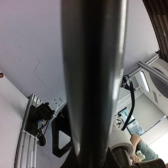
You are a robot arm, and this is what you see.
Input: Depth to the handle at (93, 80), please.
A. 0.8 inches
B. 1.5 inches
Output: B
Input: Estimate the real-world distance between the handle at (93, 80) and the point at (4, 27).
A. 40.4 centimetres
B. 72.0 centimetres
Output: B
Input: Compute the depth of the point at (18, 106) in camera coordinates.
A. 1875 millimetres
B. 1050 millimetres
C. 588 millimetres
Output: C
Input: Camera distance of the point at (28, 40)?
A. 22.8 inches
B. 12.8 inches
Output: A
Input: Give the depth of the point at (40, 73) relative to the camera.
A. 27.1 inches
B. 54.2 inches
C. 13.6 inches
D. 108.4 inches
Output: A
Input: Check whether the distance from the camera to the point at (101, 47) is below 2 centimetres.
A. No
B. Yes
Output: A
